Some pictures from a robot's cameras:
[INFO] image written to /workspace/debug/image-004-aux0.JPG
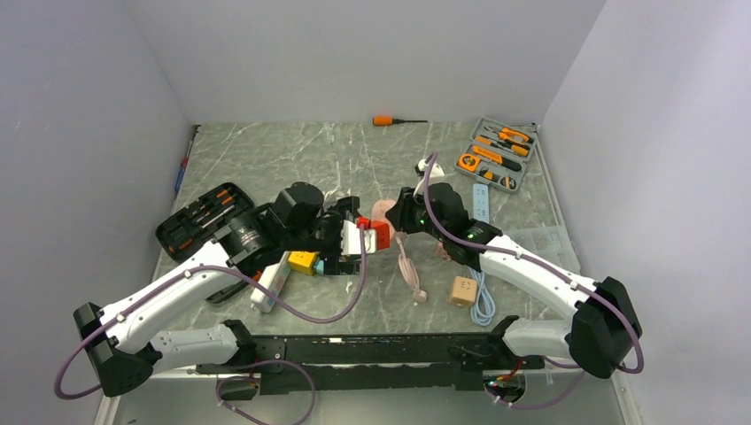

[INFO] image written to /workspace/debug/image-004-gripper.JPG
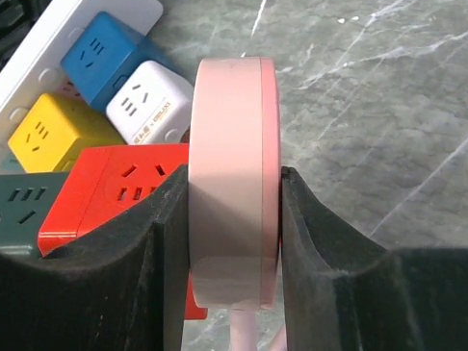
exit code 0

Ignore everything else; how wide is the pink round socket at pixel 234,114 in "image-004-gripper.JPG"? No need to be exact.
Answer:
1 inch
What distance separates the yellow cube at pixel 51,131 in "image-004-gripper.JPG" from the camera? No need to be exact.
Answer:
13 inches
